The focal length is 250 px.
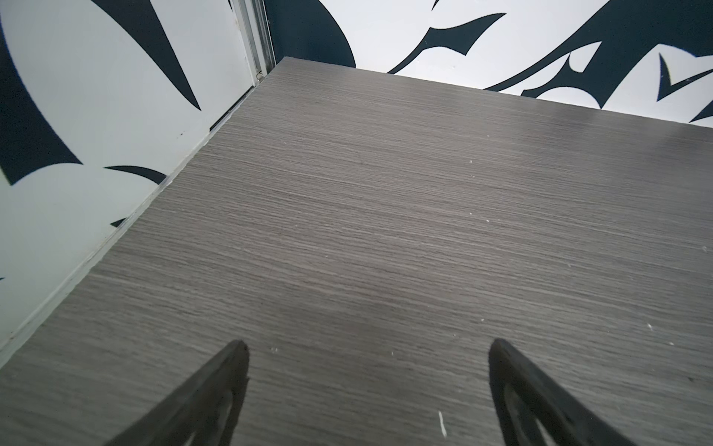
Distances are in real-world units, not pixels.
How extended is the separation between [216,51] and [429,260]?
389 mm

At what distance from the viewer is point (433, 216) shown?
22.4cm

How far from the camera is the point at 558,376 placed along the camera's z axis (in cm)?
15.2

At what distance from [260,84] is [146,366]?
33.1cm

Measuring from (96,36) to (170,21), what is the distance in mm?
85

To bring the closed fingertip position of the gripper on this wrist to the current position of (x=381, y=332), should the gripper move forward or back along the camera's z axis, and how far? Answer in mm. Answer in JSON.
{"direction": "forward", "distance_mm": 68}

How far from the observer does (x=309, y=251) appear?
0.195m

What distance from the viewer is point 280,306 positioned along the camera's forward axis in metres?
0.168

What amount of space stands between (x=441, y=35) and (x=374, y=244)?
1.119ft

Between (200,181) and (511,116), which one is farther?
(511,116)

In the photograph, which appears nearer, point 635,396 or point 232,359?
point 232,359

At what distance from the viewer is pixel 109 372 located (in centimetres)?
14.1

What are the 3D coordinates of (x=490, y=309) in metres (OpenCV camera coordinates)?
(0.089, 0.063, 0.175)

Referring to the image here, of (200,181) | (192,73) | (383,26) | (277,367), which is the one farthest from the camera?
(383,26)

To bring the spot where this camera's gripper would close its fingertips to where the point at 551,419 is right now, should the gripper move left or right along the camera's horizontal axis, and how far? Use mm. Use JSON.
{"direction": "right", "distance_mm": 49}

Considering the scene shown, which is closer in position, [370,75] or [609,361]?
[609,361]

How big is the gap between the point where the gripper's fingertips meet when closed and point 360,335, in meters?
0.070

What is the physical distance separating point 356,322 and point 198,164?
215 mm

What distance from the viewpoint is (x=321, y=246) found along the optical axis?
7.81 inches

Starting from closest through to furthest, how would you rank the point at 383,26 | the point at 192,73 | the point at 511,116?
the point at 192,73, the point at 511,116, the point at 383,26

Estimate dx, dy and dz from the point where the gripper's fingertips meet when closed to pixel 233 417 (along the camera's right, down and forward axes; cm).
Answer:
(-4.5, 1.7, -0.6)

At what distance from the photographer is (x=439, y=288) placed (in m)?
0.182

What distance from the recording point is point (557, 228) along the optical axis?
224 mm

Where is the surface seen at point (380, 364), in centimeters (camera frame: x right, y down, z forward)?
(1.1, 8.5, 15.1)

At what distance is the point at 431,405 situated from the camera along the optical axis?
140 mm

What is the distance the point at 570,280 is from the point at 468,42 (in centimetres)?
34.1

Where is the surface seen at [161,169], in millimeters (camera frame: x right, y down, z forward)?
(-243, -50, 298)
